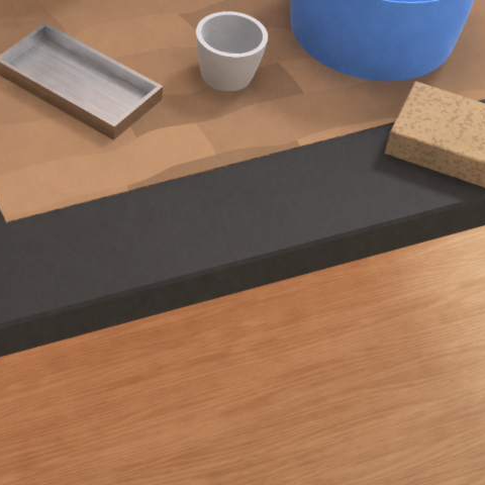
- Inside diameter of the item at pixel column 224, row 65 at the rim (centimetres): 4 centimeters
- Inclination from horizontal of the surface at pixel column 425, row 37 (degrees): 86°
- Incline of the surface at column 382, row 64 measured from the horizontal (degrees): 83°
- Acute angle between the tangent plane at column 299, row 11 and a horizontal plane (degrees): 84°
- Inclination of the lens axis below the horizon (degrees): 47°
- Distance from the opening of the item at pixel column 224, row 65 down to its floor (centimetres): 3 centimeters
